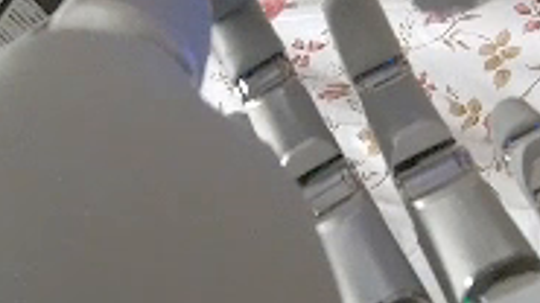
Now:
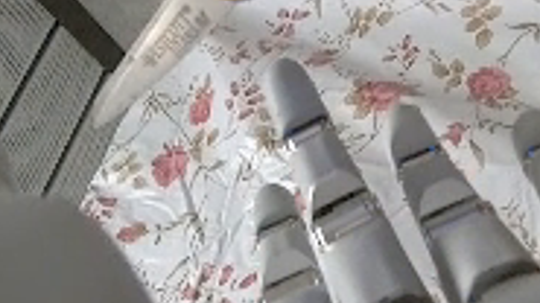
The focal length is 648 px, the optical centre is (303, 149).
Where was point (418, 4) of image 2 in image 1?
[436, 40]
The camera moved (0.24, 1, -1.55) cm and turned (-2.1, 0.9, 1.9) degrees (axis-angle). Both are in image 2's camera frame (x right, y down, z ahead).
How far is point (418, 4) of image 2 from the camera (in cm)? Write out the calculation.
In image 1: (436, 40)
Lens distortion: small, but non-square pixels can throw off triangulation
Estimated depth ~ 85.3 cm
